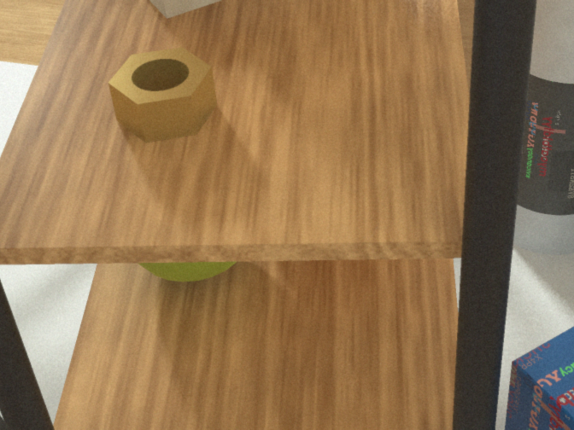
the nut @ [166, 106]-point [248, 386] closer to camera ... nut @ [166, 106]
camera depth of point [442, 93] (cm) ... 46
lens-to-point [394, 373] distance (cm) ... 52
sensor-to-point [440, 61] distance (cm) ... 48
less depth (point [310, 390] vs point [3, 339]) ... point [3, 339]
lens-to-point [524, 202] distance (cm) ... 76
